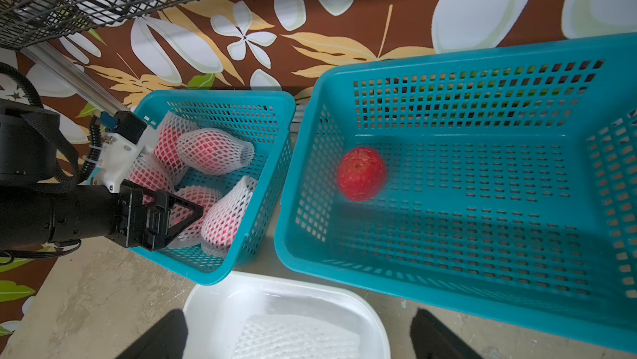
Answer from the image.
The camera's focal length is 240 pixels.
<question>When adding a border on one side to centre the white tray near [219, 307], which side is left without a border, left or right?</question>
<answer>right</answer>
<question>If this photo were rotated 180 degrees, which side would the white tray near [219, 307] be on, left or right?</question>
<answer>right</answer>
